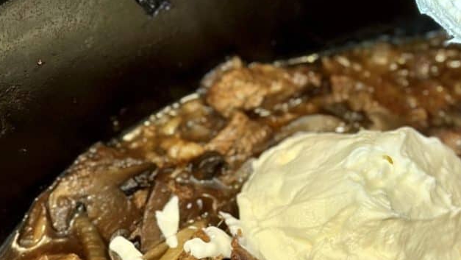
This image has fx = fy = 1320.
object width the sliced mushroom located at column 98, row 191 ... 0.040 meters
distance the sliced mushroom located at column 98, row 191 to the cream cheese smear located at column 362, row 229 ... 0.099 meters
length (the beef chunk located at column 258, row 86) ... 0.043 meters
